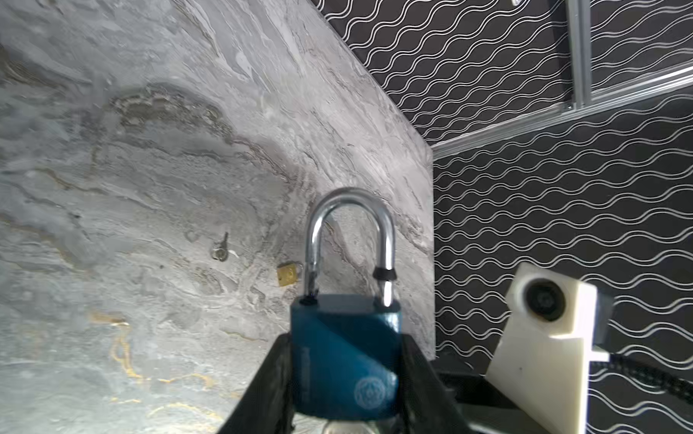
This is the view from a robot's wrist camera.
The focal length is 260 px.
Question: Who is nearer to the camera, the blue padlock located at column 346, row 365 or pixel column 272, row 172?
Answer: The blue padlock located at column 346, row 365

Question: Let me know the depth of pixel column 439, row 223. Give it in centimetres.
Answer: 83.9 centimetres

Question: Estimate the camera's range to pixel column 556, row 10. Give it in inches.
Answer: 19.1 inches

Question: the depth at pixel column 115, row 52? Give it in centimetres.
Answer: 24.6 centimetres

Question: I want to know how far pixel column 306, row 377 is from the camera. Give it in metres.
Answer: 0.084 metres

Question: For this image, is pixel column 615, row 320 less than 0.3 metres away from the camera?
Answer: No

